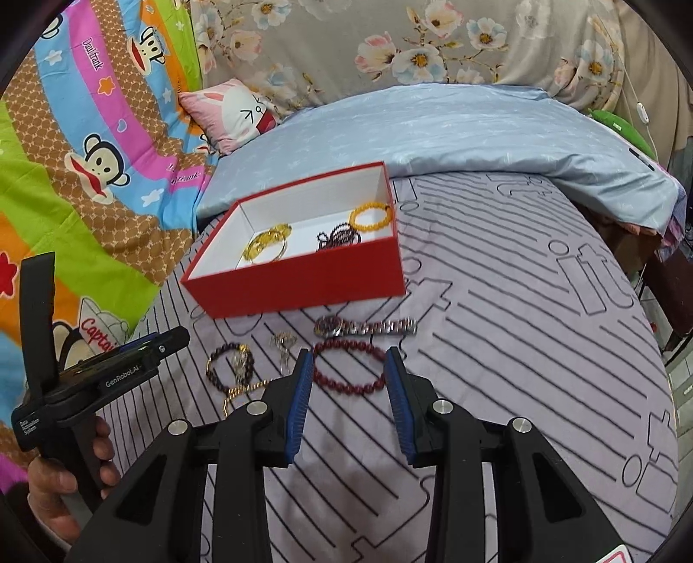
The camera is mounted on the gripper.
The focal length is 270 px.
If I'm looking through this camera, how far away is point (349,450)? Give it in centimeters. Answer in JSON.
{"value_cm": 16.5}
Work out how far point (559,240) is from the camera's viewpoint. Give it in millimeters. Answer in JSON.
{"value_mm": 233}
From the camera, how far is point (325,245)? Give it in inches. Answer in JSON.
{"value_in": 12.5}
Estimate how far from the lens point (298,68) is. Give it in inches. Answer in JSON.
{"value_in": 32.8}
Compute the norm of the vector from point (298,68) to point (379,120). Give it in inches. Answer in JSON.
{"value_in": 23.4}
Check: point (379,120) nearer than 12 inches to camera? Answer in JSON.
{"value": false}
